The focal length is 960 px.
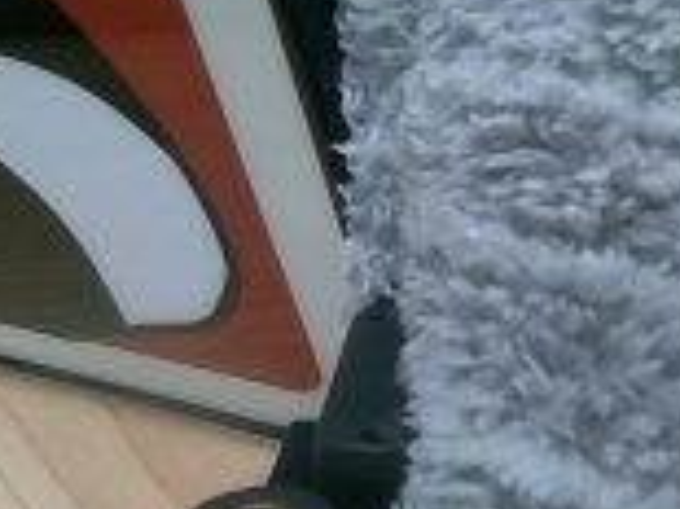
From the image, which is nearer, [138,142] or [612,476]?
[612,476]

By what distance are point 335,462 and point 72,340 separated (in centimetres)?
8.5

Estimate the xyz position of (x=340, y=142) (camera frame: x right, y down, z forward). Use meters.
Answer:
(0.000, -0.009, 0.082)

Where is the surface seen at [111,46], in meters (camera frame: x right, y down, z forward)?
(-0.022, -0.020, 0.099)

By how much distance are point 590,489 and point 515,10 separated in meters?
0.03

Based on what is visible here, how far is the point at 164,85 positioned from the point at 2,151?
31mm

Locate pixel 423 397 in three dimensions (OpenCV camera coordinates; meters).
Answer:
(0.006, 0.010, 0.069)

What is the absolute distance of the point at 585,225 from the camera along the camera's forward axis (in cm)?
6.2

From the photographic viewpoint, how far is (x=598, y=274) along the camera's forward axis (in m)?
0.06

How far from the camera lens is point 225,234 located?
114 mm

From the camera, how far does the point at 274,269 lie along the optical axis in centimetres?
9.6

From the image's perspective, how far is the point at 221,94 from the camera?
0.320ft

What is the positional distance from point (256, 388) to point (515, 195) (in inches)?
3.11

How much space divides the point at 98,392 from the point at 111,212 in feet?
0.18

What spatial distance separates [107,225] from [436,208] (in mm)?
66

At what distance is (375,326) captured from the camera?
93mm

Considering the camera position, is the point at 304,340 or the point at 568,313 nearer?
the point at 568,313

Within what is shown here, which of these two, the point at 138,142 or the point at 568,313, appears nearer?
the point at 568,313

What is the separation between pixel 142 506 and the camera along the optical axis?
0.504 ft

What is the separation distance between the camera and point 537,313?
0.06 m

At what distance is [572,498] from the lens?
6.2 cm
